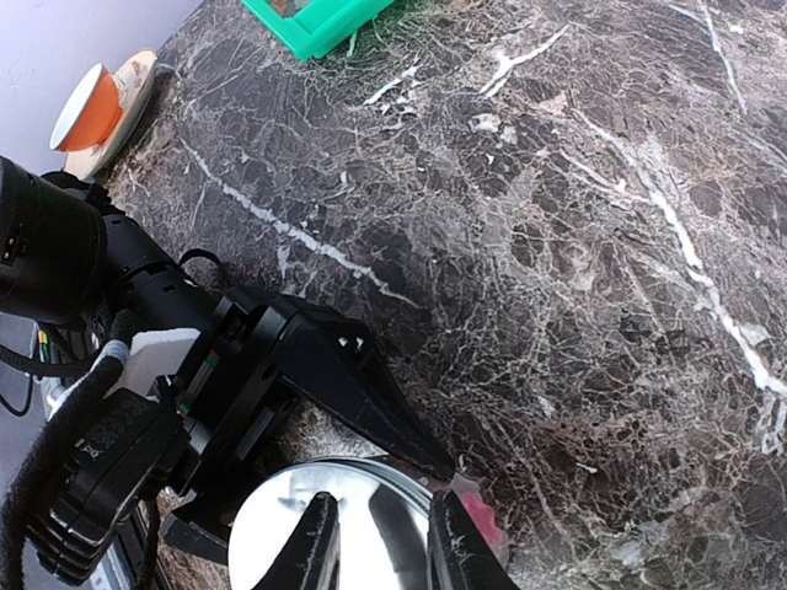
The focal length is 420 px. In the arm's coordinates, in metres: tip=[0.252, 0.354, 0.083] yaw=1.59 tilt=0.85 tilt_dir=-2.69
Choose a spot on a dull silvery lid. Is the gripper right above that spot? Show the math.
Dull silvery lid: at (384, 513)
Spot straight below the gripper: (398, 503)
Offset right in the picture ≈ -0.004 m
Offset up in the picture ≈ -0.003 m
Picture right, in the arm's axes = (cos(yaw), sin(yaw)) = (cos(1.59), sin(1.59)) = (-0.019, 1.000)
Picture up, in the arm's axes = (-sin(yaw), cos(yaw)) = (-1.000, -0.019)
Move = offset right × picture right + offset up × picture up = -0.004 × (-0.019, 1.000) + (-0.003) × (-1.000, -0.019) = (0.003, -0.004) m
New position = tip + move = (0.252, 0.354) + (0.003, -0.004) = (0.255, 0.350) m
Length of the move = √(0.003² + (-0.004)²) = 0.005 m
Lined up (within 0.02 m)? 0.005 < 0.02, so yes
